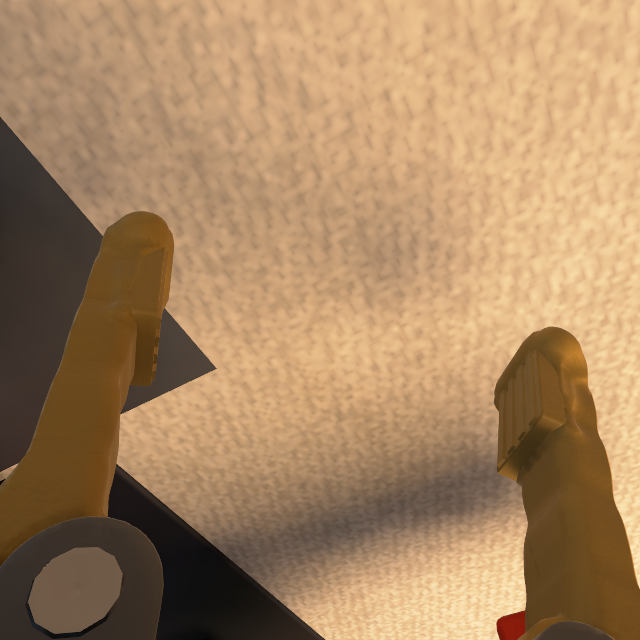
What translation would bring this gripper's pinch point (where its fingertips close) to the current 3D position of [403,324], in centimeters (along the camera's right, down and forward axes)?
(2.7, 0.4, 5.8)

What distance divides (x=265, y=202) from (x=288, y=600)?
273 mm

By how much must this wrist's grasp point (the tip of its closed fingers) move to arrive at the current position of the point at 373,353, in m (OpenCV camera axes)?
(0.016, 0.017, 0.066)

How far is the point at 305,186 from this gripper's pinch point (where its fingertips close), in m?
0.05

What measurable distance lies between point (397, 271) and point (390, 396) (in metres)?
0.07

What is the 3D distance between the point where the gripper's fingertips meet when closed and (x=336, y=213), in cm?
4.8

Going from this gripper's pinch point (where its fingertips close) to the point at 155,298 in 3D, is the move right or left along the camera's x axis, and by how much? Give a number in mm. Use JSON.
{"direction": "left", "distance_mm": 43}

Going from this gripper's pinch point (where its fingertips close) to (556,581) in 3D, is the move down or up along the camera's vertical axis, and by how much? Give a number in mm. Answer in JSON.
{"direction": "down", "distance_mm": 46}

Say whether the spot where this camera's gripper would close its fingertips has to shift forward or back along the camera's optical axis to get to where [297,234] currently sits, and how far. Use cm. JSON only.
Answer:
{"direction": "forward", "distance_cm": 3.5}

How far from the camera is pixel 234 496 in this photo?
9.87 inches

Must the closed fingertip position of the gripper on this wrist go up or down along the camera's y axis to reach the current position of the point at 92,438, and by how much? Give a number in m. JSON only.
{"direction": "down", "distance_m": 0.020}

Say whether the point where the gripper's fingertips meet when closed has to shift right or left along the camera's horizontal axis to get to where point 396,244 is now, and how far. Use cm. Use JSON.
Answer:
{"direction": "right", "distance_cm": 2.1}

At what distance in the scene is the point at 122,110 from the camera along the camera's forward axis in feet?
0.48

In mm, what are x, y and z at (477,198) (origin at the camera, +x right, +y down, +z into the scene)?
(56, -44, 166)

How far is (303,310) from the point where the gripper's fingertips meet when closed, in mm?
55

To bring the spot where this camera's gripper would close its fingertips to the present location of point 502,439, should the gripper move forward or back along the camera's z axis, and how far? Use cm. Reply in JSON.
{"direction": "back", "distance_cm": 1.8}

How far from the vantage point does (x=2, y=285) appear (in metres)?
0.18

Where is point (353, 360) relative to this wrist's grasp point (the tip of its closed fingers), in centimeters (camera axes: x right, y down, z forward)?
(0.7, 2.0, 6.8)

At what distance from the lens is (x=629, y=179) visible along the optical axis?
163 millimetres

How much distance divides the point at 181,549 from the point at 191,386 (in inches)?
4.93
